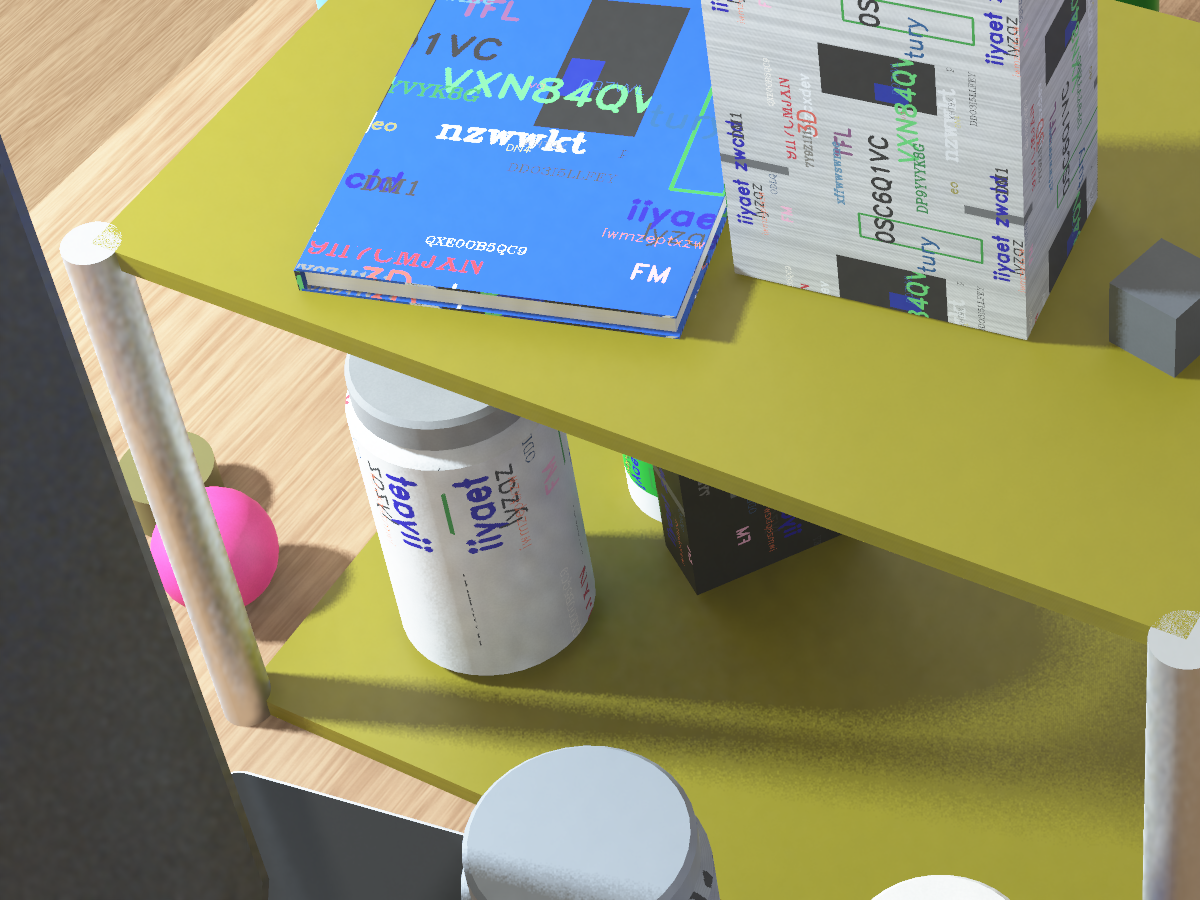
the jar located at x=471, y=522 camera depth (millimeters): 1045
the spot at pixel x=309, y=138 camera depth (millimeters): 976
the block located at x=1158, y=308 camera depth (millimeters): 839
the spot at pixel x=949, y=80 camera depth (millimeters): 808
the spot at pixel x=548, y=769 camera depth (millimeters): 910
